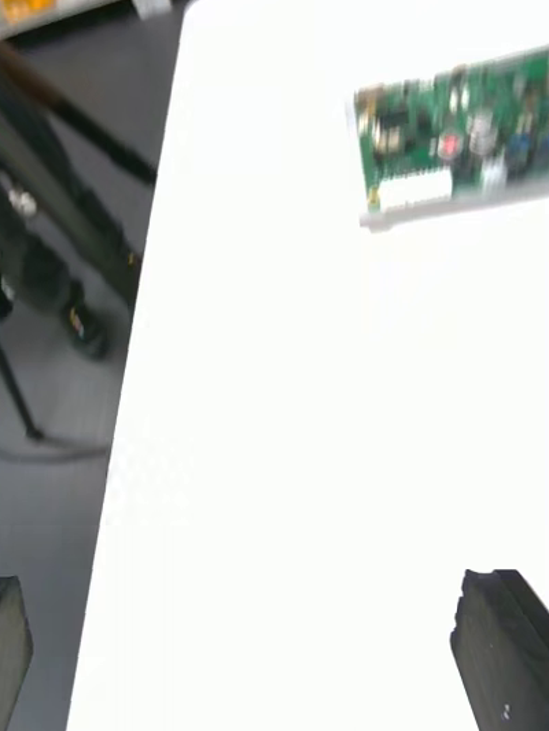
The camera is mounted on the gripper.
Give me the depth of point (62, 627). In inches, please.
about 46.7 in

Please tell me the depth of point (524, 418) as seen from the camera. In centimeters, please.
about 45.2 cm

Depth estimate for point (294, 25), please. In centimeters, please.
about 83.4 cm

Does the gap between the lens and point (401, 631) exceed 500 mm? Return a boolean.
false

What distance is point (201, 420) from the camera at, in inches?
about 20.8 in

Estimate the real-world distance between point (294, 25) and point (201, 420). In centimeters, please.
about 67.8 cm

